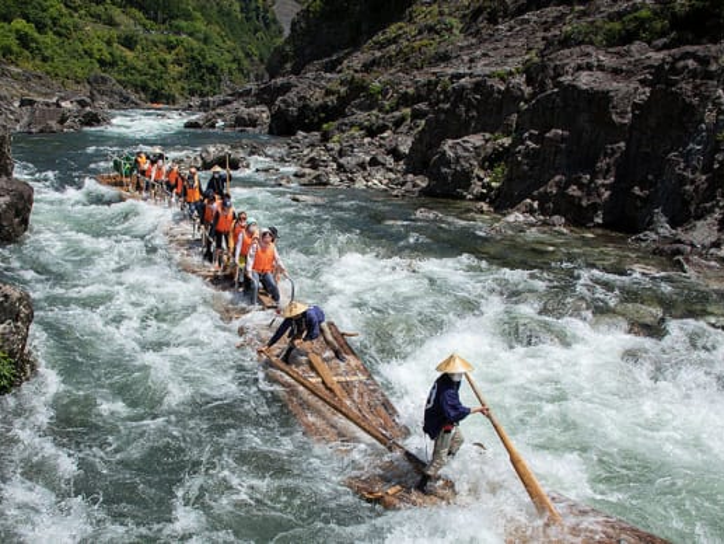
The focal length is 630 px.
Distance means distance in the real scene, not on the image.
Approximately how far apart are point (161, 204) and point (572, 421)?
18352mm

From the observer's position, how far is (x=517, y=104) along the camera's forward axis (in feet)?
102

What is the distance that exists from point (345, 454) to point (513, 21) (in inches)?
1957

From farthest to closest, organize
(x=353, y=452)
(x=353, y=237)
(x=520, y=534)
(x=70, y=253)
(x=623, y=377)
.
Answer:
1. (x=353, y=237)
2. (x=70, y=253)
3. (x=623, y=377)
4. (x=353, y=452)
5. (x=520, y=534)

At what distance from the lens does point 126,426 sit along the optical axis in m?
10.2

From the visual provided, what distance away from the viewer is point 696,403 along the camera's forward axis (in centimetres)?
1243

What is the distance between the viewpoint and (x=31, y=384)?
35.3ft

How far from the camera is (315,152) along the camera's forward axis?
133 feet

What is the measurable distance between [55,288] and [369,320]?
318 inches

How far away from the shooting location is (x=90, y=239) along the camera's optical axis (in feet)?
66.4

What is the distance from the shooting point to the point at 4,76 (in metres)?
73.9

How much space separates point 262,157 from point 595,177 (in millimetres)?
23969

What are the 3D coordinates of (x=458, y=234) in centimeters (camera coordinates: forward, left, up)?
(2339, -350, 136)

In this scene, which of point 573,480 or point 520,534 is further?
point 573,480

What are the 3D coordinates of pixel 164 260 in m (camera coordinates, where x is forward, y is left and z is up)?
(18.33, 5.85, 0.35)

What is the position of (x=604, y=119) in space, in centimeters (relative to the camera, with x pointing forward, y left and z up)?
(2495, -924, 582)

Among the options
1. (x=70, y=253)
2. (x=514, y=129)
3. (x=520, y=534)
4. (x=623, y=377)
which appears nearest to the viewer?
(x=520, y=534)

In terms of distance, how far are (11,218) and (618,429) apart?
58.6ft

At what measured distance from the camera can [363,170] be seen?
1399 inches

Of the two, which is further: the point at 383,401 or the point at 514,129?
the point at 514,129

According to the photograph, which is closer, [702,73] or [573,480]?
[573,480]

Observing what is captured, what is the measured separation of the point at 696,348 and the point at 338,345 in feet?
25.7

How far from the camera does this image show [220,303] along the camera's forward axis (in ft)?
50.2
